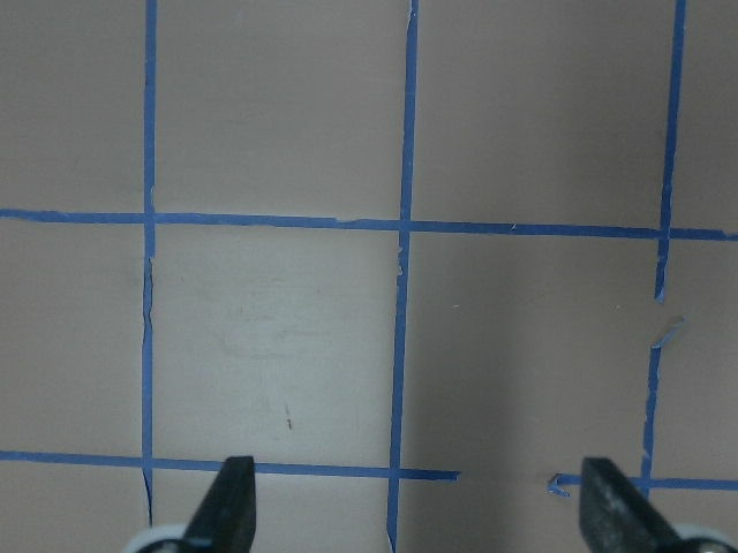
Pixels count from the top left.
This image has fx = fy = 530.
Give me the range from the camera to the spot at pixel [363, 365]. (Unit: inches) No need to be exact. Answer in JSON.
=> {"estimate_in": 20}
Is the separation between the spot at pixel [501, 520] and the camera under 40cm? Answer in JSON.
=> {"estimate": false}
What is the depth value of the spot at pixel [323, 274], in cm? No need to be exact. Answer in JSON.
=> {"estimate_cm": 50}
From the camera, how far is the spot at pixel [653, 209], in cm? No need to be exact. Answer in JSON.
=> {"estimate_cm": 49}
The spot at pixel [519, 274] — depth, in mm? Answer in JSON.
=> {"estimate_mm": 502}
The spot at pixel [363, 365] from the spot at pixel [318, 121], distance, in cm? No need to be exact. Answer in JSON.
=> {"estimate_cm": 23}
